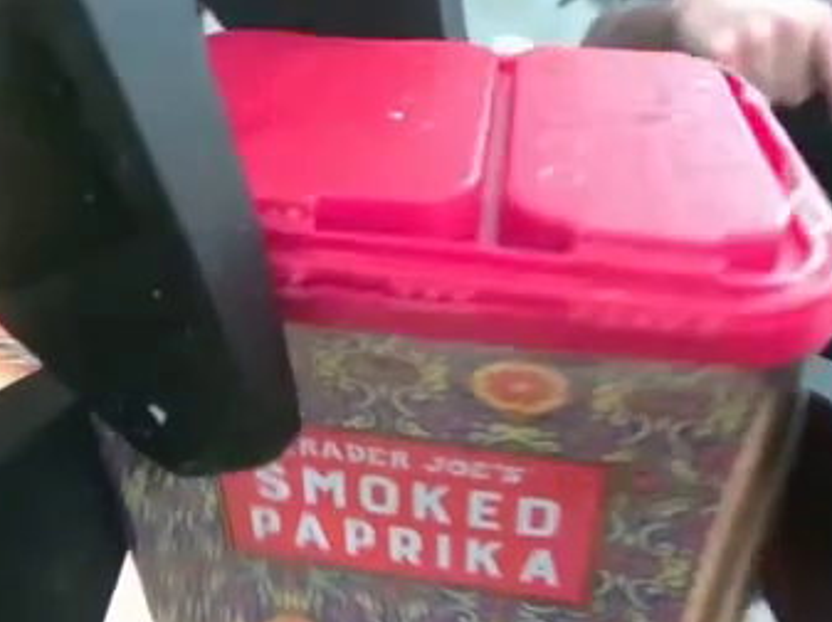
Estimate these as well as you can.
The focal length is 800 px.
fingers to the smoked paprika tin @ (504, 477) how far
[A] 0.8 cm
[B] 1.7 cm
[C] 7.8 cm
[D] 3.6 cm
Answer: D
